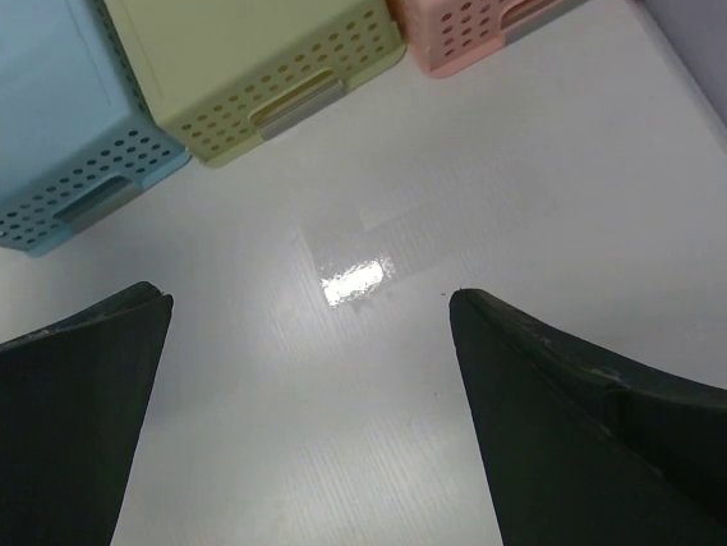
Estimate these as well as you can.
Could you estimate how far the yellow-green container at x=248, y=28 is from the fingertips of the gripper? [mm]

278 mm

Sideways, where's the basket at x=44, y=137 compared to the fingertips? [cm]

21.5 cm left

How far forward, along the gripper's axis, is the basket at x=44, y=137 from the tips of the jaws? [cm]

23.4 cm

